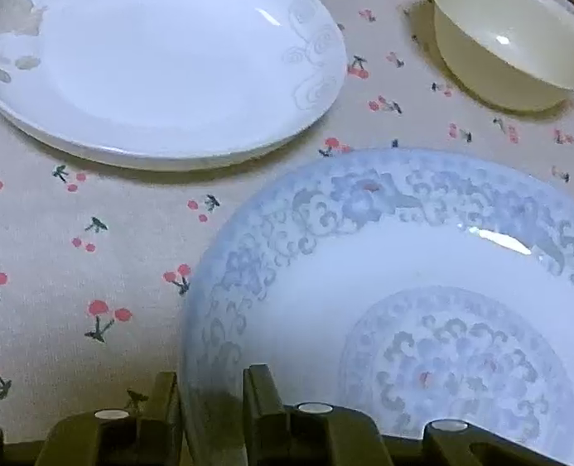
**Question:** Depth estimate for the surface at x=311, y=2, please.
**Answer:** about 296 mm

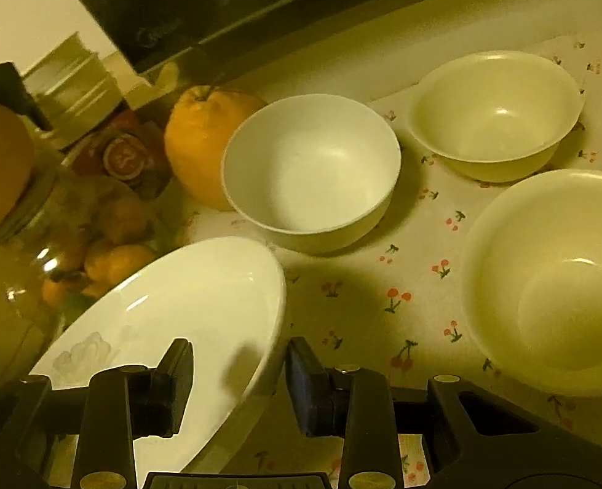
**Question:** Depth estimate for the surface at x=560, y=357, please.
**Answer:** about 192 mm

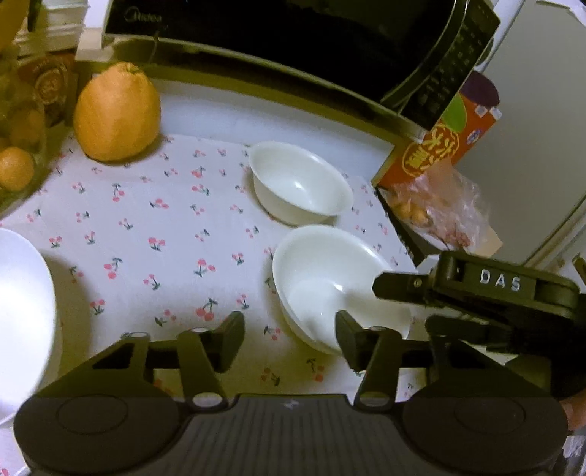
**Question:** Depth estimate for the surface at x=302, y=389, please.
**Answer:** about 173 mm

